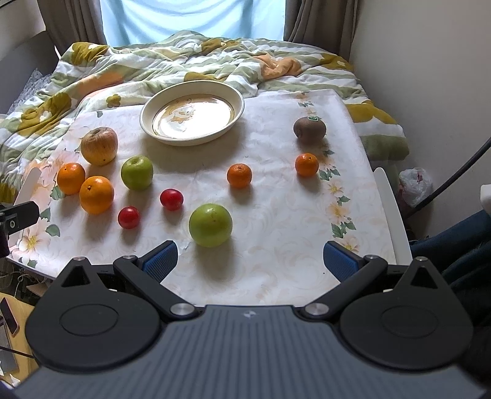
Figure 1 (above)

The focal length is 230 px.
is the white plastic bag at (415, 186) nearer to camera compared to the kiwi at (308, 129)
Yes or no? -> No.
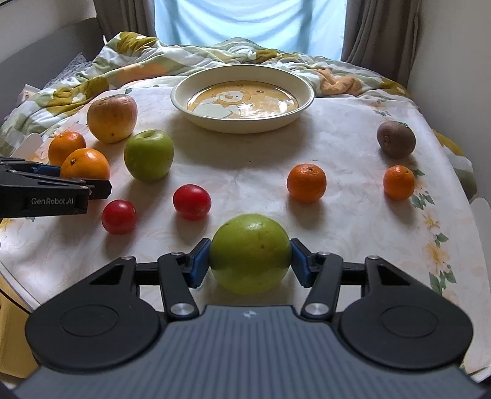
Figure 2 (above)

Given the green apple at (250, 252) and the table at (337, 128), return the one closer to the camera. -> The green apple.
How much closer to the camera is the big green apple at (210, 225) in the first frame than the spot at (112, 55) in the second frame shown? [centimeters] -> 62.9 centimeters.
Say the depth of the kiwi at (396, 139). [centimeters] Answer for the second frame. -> 23.1 centimeters.
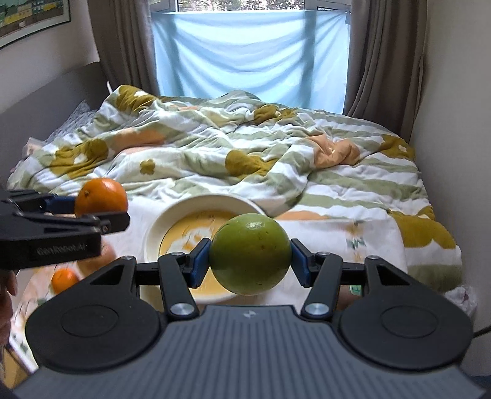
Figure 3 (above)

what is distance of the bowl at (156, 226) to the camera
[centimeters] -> 35.0 centimeters.
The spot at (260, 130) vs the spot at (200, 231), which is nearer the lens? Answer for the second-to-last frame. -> The spot at (200, 231).
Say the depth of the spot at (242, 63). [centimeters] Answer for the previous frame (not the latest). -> 100.1 centimeters.
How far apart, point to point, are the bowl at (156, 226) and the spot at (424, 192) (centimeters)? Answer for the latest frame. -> 84.9 centimeters.
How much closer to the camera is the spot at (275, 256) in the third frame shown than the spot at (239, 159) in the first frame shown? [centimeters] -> 25.2 centimeters.
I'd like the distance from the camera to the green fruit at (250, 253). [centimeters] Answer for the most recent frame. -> 11.1 centimeters.
